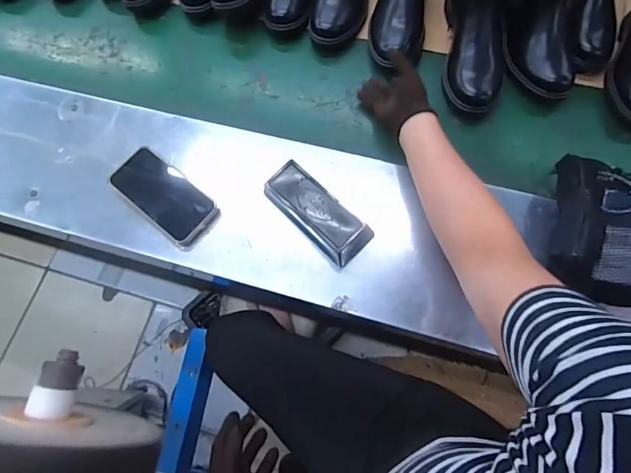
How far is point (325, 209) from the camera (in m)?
0.545
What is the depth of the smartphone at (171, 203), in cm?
60.2
